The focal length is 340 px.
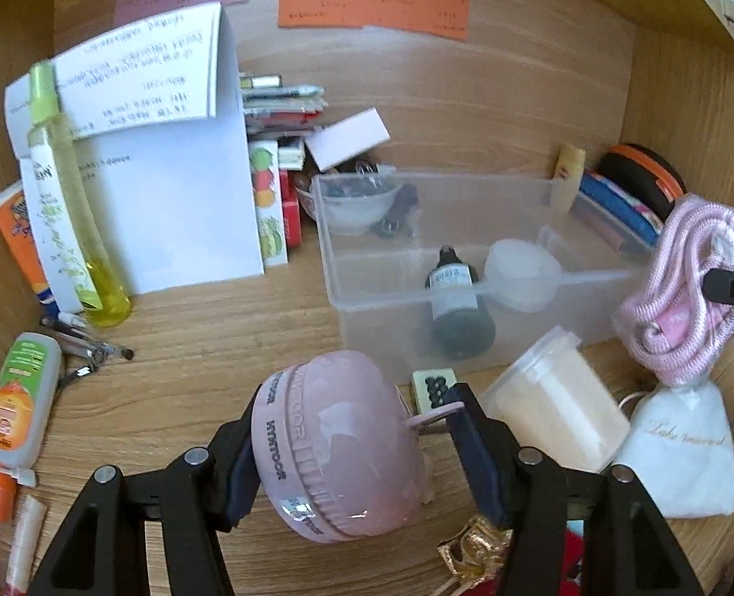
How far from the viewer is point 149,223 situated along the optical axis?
22.2cm

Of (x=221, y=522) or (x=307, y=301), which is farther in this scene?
(x=307, y=301)

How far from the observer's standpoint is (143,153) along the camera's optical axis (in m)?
0.189

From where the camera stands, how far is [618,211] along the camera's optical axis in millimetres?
332

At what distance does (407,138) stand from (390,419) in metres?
0.349

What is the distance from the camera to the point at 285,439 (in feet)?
0.270

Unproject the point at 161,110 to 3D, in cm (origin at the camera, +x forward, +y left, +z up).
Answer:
(14.4, 11.8, 10.9)

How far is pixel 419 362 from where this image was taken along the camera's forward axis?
185mm

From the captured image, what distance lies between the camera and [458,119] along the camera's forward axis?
0.355m

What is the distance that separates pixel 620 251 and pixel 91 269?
0.434 meters

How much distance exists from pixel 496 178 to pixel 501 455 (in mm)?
270

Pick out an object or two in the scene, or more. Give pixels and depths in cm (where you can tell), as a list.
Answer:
- domino-like tile (433, 387): 17.9 cm
- white drawstring pouch (687, 455)
- small frosted tub (523, 275)
- gold-wrapped trinket (474, 547): 9.8 cm
- clear plastic bin (365, 302)
- orange-labelled bottle (22, 400)

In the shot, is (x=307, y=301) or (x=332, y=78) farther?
(x=332, y=78)

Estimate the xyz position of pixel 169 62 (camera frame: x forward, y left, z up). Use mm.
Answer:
(127, 108, 131)

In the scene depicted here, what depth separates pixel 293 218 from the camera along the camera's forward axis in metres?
0.276

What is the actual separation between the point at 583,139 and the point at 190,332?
56.5cm

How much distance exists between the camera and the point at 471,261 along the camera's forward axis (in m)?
0.305

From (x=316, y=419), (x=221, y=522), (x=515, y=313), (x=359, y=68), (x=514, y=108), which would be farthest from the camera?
(x=514, y=108)
